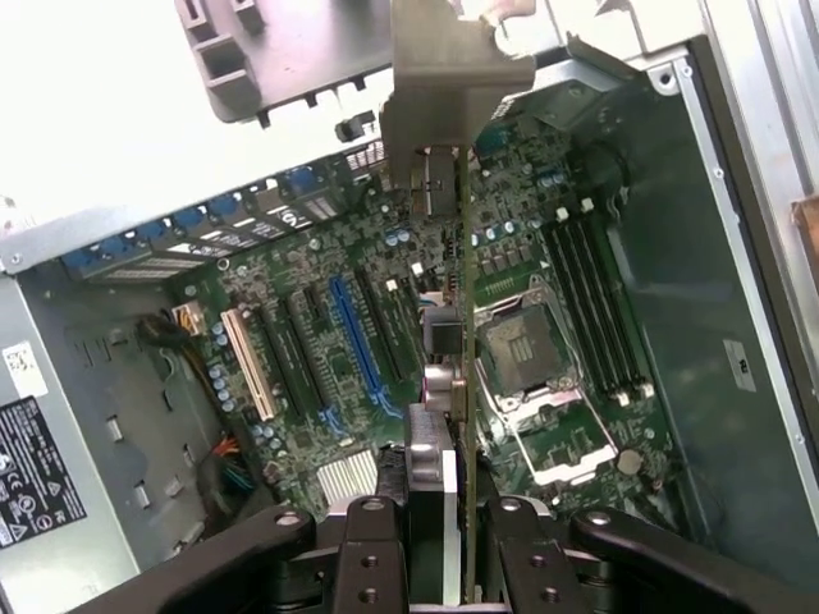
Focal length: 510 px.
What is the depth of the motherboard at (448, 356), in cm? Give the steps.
Physical size ≈ 32.5 cm
Endpoints: (224, 419), (628, 306)
Size in pixels = √((628 - 224)² + (419 - 306)²) = 420 px
Depth = focal length × physical size / size in pixels = 510 × 32.5 / 420 = 39.5 cm
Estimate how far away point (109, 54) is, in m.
0.385
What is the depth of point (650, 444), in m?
0.400
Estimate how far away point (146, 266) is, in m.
0.304
